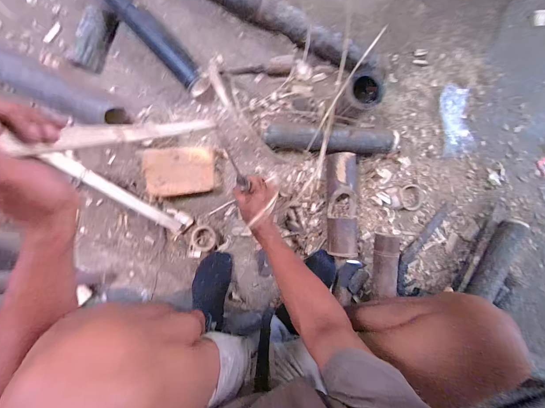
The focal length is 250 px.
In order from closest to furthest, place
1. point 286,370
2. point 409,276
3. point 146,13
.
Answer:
point 286,370 < point 146,13 < point 409,276

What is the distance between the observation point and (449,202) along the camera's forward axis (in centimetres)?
74.0

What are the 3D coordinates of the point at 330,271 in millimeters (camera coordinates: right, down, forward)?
(158, 184, 672)

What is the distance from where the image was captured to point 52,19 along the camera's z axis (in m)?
0.65

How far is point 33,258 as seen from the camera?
0.795 ft

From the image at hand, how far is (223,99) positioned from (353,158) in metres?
0.38

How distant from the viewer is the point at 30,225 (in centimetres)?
23.4

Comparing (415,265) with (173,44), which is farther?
(415,265)

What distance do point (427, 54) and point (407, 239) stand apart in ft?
1.85

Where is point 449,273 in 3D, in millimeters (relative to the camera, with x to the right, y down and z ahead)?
(525, 208, 721)

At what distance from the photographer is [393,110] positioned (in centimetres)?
72.2

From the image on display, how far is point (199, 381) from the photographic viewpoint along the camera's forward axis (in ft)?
0.99

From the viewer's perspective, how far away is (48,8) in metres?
0.64

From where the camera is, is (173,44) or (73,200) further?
(173,44)

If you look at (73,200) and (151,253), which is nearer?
(73,200)

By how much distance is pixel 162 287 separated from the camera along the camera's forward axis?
657 millimetres

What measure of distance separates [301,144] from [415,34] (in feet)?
1.68

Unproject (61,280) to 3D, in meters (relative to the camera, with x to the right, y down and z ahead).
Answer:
(-0.222, 0.081, 0.266)

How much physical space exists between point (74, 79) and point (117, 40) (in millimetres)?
147

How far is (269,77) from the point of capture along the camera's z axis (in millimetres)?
693

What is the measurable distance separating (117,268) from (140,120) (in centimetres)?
38.3

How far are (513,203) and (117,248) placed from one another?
1161 mm

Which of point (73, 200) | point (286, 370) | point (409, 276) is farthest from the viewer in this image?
point (409, 276)
